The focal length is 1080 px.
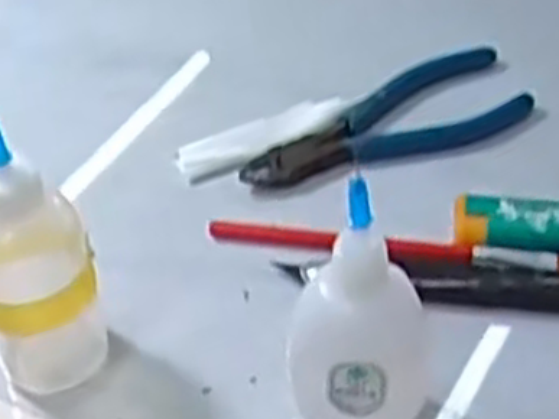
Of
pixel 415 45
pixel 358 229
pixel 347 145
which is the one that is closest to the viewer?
pixel 358 229

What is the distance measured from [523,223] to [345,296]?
118mm

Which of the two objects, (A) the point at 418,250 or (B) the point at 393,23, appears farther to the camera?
(B) the point at 393,23

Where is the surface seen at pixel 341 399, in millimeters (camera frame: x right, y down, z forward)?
(20, 60, 338)

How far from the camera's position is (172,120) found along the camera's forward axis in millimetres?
455

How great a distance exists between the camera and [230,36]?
501mm

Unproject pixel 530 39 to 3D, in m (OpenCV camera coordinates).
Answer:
(0.115, -0.078, 0.489)

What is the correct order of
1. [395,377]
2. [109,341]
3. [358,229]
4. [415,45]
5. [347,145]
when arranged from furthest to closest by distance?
[415,45]
[347,145]
[109,341]
[395,377]
[358,229]

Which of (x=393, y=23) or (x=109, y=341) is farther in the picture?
(x=393, y=23)

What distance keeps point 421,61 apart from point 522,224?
0.339 feet

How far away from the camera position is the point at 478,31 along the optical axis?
1.613ft

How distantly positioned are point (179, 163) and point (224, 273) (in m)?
0.058

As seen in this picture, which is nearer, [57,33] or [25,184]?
[25,184]

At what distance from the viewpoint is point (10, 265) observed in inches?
13.28

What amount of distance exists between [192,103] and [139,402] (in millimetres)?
149

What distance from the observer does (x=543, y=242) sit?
0.398 metres

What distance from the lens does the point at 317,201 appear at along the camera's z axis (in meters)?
0.421

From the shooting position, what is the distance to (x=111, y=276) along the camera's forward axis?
0.408m

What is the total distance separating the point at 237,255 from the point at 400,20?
0.161 meters

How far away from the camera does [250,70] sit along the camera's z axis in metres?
0.479

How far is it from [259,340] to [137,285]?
55mm

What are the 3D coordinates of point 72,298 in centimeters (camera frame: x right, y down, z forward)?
(-6.7, 2.9, 34.9)

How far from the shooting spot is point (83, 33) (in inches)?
20.00
